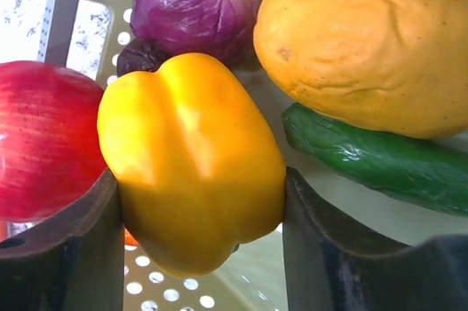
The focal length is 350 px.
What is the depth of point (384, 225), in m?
0.157
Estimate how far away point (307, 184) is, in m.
0.111
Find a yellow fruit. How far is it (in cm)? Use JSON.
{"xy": [378, 42], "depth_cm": 9.9}
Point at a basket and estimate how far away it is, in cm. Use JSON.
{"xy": [236, 303], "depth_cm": 20.8}
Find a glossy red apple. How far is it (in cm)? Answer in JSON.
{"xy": [29, 158], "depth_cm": 12.6}
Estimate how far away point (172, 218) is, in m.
0.107
